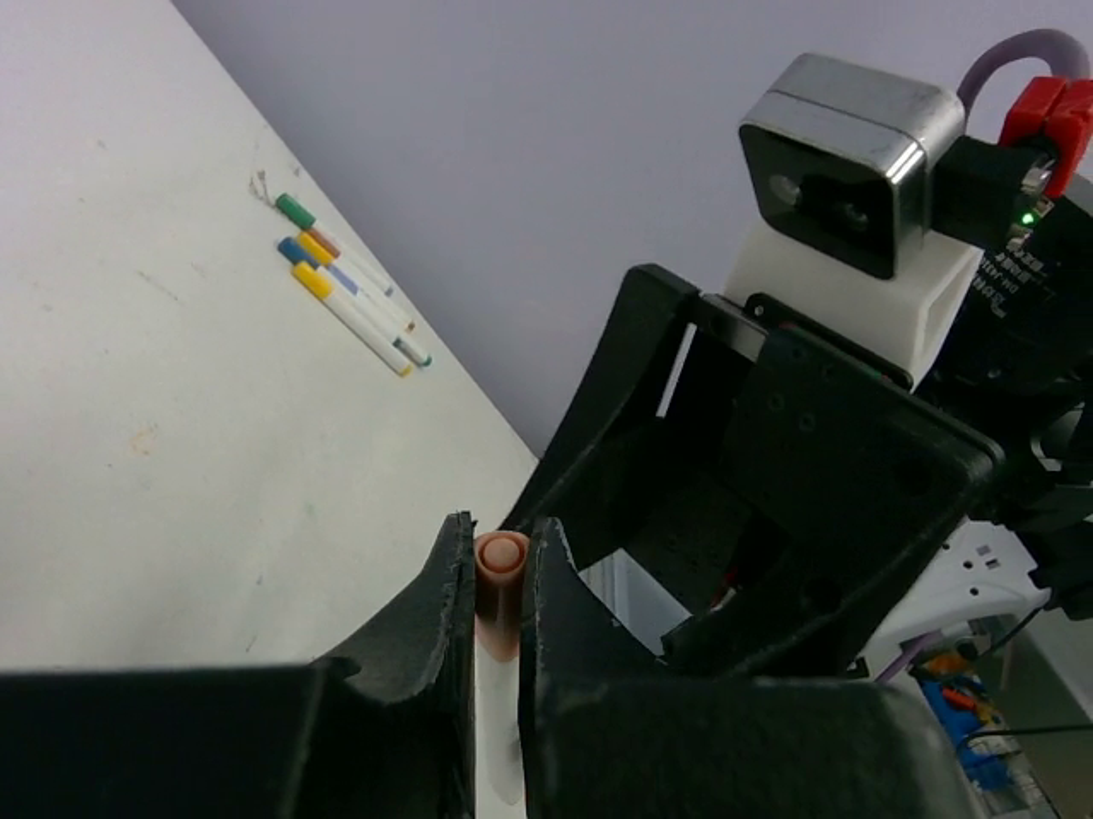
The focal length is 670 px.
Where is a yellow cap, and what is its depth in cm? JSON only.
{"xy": [313, 280], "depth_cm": 49.0}
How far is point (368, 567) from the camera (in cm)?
40.2
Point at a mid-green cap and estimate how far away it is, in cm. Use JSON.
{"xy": [301, 217], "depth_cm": 52.2}
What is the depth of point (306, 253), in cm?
49.6
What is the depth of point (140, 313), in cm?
34.6
